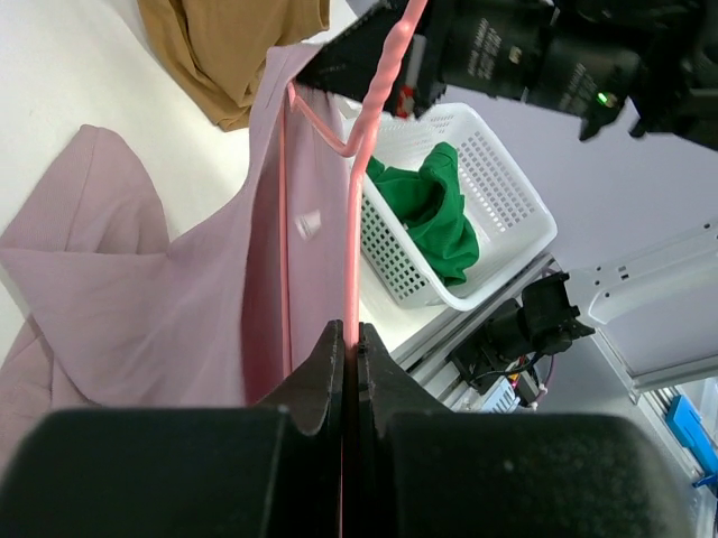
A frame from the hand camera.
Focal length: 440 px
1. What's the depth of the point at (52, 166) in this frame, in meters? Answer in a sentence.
The camera sees the point at (52, 166) at a depth of 0.406 meters.
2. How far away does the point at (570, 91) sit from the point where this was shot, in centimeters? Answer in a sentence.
Looking through the camera, the point at (570, 91) is about 24.6 centimeters away.
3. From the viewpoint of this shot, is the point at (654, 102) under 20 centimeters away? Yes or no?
no
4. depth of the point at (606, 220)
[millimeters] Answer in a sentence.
The point at (606, 220) lies at roughly 782 millimeters from the camera.
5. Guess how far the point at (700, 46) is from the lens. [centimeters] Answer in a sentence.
The distance between the lens and the point at (700, 46) is 22.1 centimeters.
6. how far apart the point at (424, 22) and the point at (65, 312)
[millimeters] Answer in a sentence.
Going straight from the point at (424, 22) to the point at (65, 312) covers 350 millimeters.
